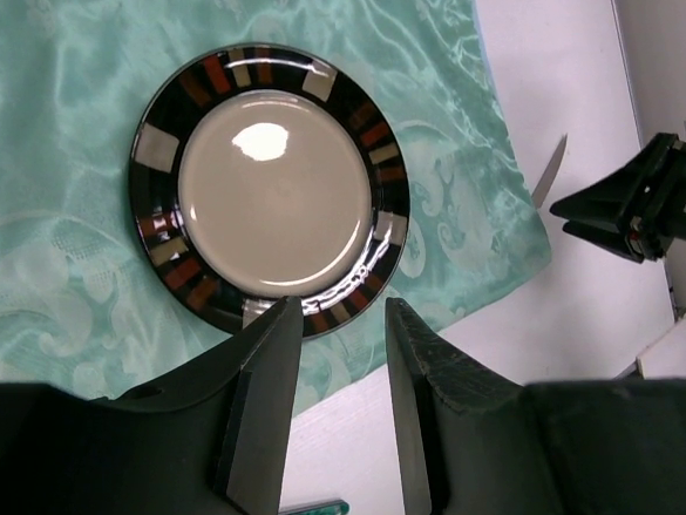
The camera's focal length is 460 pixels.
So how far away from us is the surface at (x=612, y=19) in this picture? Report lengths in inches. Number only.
24.7
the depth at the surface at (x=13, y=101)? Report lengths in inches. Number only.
10.9
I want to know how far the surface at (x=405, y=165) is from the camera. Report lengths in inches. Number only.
15.8
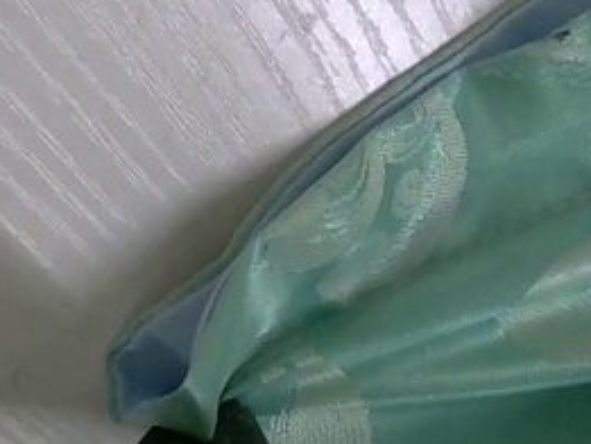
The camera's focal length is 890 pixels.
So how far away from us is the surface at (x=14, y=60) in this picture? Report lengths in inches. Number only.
4.3
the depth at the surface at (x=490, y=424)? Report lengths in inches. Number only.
6.2
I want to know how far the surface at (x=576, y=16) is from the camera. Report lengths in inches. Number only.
5.4
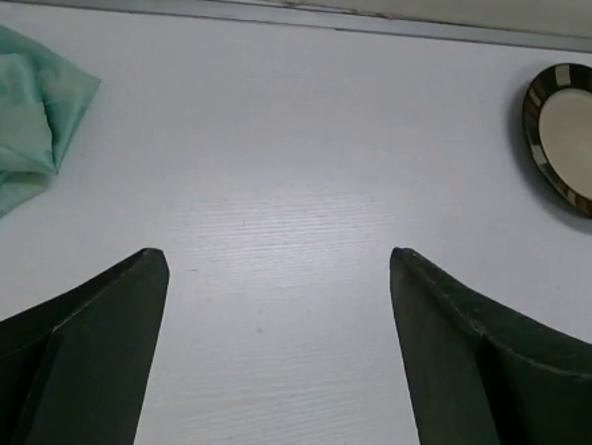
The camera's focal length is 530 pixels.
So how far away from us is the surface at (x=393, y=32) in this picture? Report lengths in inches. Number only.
24.9
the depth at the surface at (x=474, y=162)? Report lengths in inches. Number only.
23.9
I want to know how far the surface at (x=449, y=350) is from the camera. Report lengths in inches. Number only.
3.7
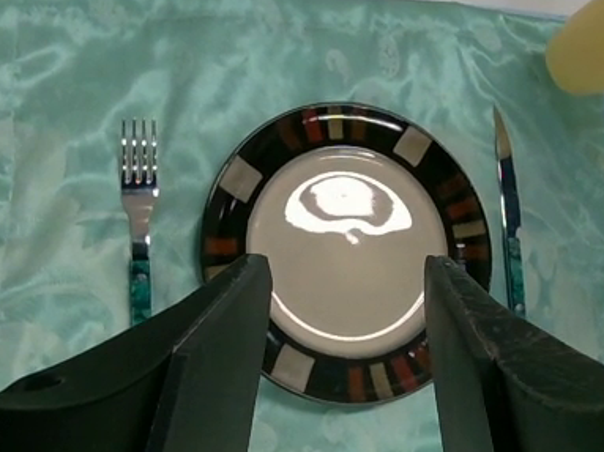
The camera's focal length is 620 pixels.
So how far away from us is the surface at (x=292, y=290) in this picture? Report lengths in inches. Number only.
17.7
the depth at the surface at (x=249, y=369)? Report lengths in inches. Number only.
5.1
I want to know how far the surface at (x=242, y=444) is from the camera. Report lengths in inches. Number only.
4.9
